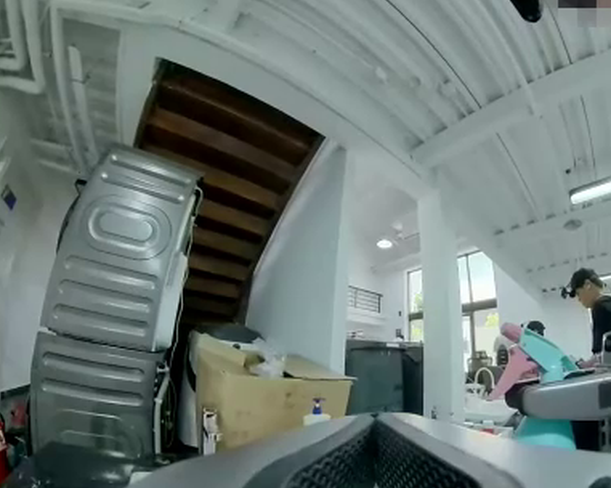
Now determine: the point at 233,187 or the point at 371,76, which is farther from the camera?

the point at 233,187

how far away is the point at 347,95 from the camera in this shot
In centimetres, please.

167 cm

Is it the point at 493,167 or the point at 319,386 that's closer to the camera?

the point at 319,386

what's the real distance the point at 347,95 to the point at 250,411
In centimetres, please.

194 cm

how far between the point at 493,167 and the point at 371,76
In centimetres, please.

149 cm

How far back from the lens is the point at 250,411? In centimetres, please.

72 cm

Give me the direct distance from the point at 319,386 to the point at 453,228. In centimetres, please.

185 cm

